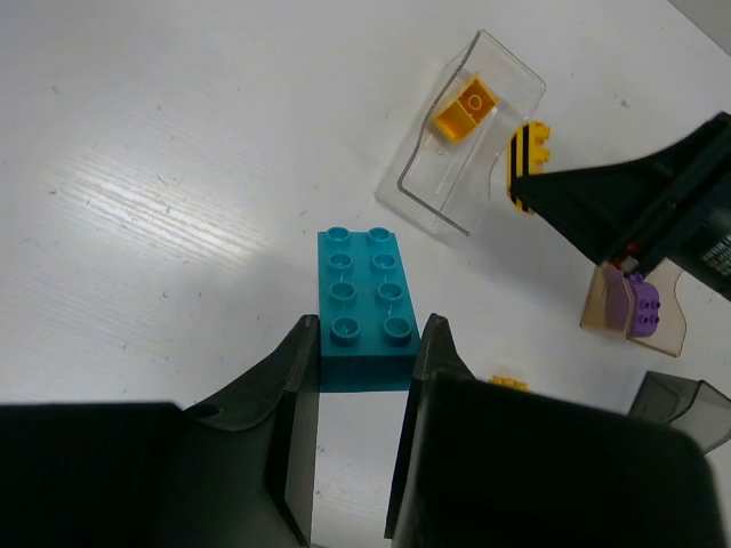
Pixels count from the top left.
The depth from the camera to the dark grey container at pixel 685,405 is 47.0 centimeters.
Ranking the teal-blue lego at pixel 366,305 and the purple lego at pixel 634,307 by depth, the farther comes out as the purple lego.
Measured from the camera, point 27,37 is 32.4 centimeters away.
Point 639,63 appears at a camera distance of 51.4 centimeters.
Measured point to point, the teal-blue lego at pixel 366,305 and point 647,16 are 58.3 centimeters apart.
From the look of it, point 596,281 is 50.0 centimeters from the camera.
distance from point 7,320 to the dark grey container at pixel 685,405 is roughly 62.7 centimeters
